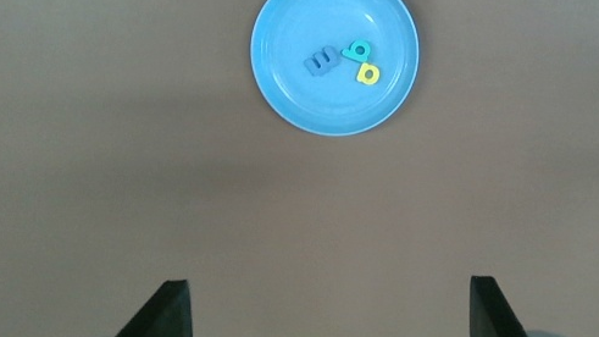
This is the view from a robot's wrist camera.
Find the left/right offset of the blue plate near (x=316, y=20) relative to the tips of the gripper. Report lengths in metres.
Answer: The sideways correction needed to align the end effector with the blue plate is 0.046 meters to the left.
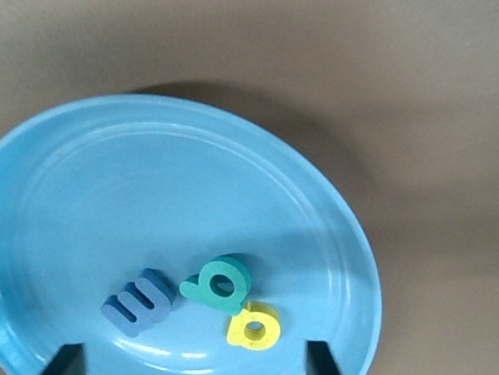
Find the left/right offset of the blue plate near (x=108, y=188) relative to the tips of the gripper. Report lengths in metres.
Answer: The sideways correction needed to align the end effector with the blue plate is 0.044 meters to the left.
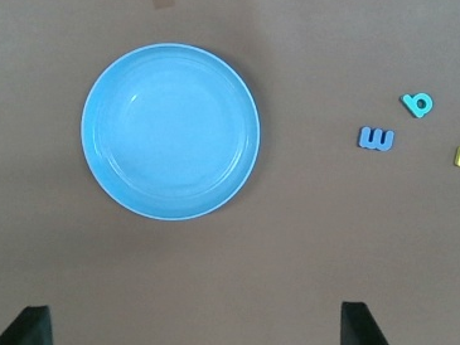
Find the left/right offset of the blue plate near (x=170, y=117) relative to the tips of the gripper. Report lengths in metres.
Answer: The sideways correction needed to align the end effector with the blue plate is 0.057 meters to the left.
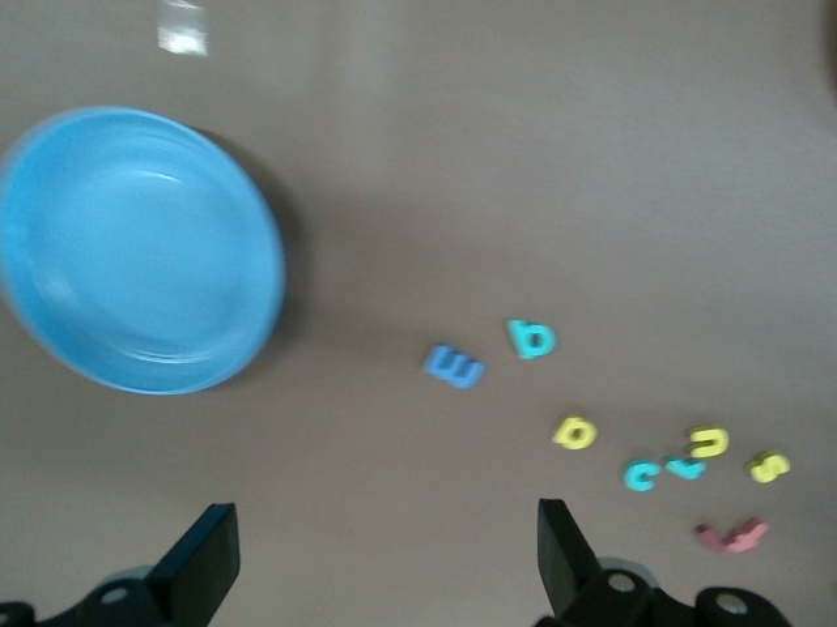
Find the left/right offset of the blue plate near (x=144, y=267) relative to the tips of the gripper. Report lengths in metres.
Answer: The sideways correction needed to align the end effector with the blue plate is 0.193 meters to the left.
